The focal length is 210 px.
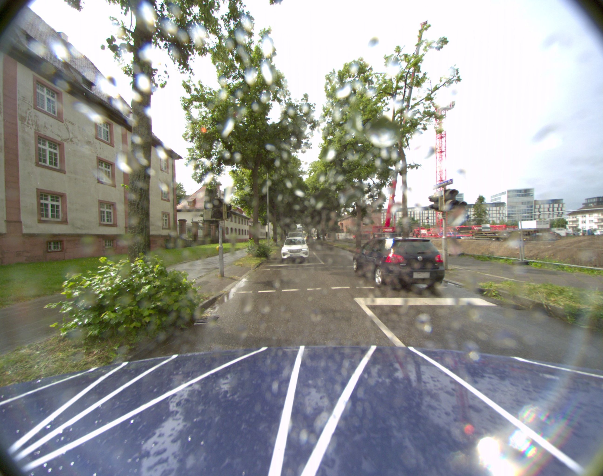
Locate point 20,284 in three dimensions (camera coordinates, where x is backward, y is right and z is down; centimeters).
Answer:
(-647, -863, 135)

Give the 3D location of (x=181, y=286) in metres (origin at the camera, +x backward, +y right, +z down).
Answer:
(-3.81, -2.18, 0.83)

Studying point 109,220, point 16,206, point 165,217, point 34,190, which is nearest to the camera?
point 16,206

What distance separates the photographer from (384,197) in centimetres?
1967

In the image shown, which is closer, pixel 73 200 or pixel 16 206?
pixel 16 206

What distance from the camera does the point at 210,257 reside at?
1517 cm

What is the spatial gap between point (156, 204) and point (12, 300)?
2030 cm

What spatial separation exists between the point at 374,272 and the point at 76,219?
771 inches

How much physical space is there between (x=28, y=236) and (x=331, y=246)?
25.5 meters

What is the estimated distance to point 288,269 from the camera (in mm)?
10759

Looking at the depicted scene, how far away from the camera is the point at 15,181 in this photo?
11.4 metres

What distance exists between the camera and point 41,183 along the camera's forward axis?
12.5 m

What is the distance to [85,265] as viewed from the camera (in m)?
10.7

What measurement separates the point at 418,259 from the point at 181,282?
4869mm

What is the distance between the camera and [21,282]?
6.68m

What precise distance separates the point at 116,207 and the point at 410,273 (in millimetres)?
22409

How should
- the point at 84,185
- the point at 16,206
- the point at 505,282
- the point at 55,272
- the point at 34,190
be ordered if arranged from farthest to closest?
the point at 84,185 → the point at 34,190 → the point at 16,206 → the point at 55,272 → the point at 505,282

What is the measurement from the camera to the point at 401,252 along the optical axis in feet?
16.3

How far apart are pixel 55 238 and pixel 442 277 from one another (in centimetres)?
2032

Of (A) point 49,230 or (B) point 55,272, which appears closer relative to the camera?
(B) point 55,272

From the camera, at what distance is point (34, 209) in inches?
480

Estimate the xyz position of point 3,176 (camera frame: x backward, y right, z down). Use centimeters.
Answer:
(-1089, -1539, -329)

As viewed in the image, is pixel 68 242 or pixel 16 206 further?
pixel 68 242
